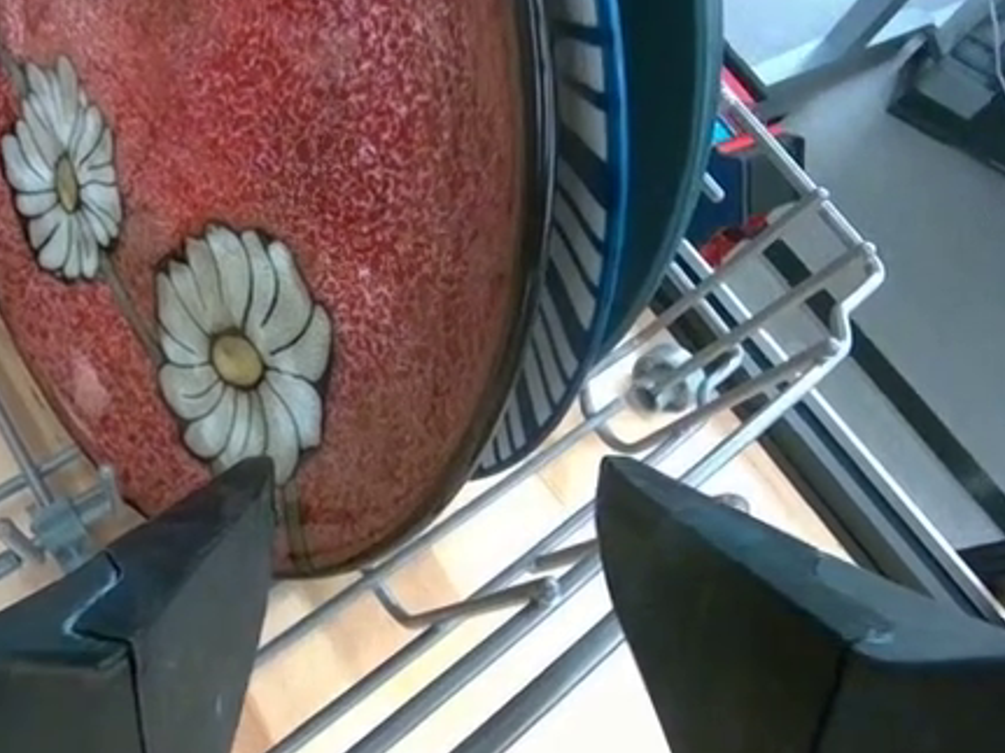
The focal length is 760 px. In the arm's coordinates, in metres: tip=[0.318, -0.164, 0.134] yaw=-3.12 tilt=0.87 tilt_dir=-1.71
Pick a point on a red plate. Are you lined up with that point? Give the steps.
Red plate: pixel (236, 122)
Going straight down, the gripper lands at: (403, 561)
Error right in the image ≈ -0.040 m
Error up in the image ≈ 0.081 m
Image right, in the arm's axes = (cos(yaw), sin(yaw)) = (cos(-3.12), sin(-3.12)) = (-1.000, -0.022)
Image up, in the arm's axes = (-sin(yaw), cos(yaw)) = (0.022, -1.000)
Move = error right * image right + error up * image up = -0.040 * (-1.000, -0.022) + 0.081 * (0.022, -1.000) = (0.042, -0.080) m
New position = tip + move = (0.318, -0.164) + (0.042, -0.080) = (0.360, -0.244) m
Length of the move = sqrt(0.042^2 + (-0.080)^2) = 0.090 m
Lined up (within 0.02 m)? 0.090 >= 0.02, so no
